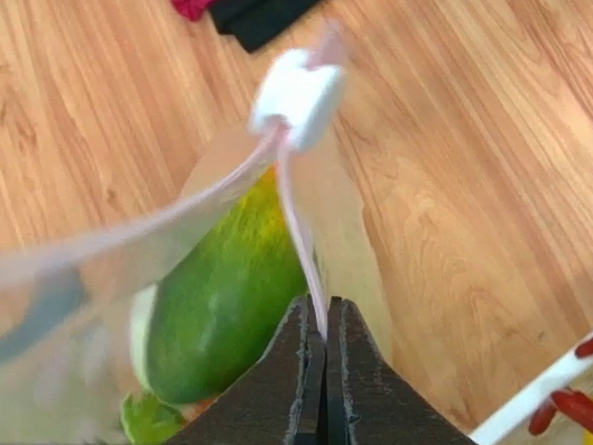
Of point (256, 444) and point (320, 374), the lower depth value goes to point (256, 444).
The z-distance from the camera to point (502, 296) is 381 mm.
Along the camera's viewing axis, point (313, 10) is 455 mm out.
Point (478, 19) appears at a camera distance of 400 mm.
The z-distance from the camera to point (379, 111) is 427 mm.
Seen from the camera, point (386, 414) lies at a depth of 87 mm.
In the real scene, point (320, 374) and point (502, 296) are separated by 299 mm, point to point.
